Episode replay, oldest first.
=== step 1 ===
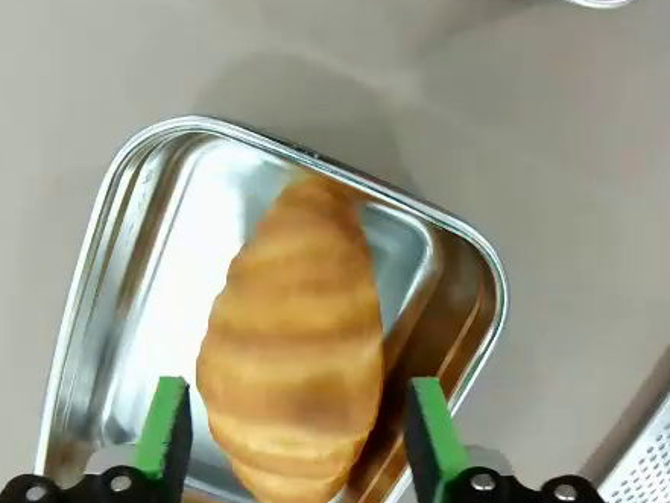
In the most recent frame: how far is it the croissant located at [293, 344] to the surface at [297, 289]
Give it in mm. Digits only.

18

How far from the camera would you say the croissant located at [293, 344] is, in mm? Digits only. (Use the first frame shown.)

177

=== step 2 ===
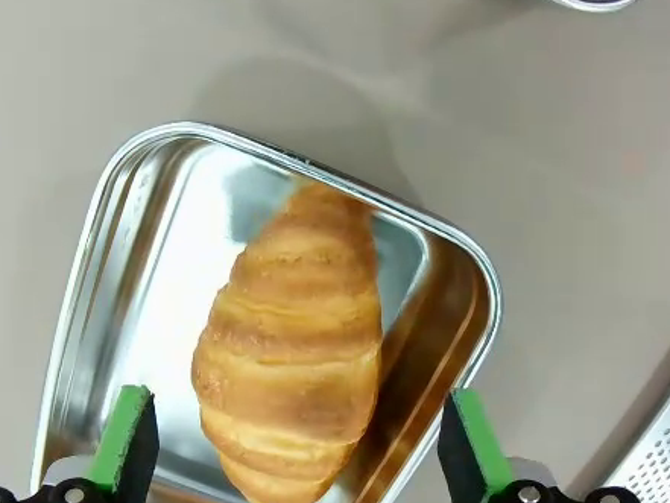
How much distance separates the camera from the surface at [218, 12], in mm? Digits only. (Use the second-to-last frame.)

183

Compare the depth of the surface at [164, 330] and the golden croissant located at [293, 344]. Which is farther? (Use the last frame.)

surface at [164, 330]

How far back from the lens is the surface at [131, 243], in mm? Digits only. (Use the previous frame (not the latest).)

194

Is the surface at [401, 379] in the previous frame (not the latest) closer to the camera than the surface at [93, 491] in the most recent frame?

no

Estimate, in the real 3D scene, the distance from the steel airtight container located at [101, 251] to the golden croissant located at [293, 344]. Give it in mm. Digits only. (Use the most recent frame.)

70

